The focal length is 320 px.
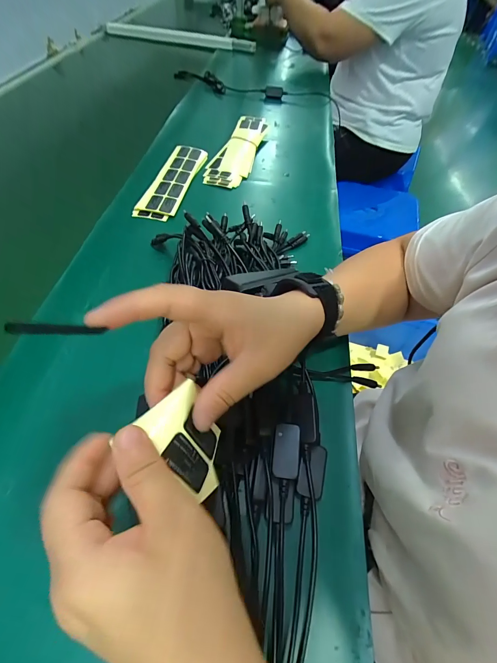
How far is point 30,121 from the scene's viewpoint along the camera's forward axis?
1.112 meters

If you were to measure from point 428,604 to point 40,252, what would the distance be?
180.7 centimetres

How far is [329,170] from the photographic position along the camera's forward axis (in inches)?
23.08

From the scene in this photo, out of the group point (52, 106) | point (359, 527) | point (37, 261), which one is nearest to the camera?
point (359, 527)

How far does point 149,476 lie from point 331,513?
11.34 inches

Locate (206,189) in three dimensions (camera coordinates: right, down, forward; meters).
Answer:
(-0.068, -0.231, 0.516)

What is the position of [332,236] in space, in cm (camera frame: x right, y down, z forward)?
(13.0, -14.7, 49.2)

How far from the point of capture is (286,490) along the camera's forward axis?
243 millimetres

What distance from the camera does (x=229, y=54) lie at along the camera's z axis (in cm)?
103.3

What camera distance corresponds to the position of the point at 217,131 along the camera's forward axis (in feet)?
2.864

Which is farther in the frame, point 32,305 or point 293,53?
point 32,305

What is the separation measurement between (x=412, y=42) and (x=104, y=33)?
1023 millimetres

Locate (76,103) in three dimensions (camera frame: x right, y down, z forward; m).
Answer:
(-0.596, -0.791, 1.104)

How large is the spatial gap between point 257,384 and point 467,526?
0.127 m

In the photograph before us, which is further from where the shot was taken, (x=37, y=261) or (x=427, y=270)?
(x=37, y=261)

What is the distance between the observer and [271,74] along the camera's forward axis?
101.3cm

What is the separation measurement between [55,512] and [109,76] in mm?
1308

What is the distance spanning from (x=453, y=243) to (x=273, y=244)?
231 millimetres

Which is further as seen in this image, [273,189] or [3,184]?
[3,184]

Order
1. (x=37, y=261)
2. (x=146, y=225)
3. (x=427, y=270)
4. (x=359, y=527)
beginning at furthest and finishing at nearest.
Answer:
(x=37, y=261) > (x=146, y=225) > (x=359, y=527) > (x=427, y=270)

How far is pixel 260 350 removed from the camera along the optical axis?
0.617ft

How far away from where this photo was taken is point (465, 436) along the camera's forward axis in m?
0.185

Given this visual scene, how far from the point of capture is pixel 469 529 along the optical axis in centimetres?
15.5
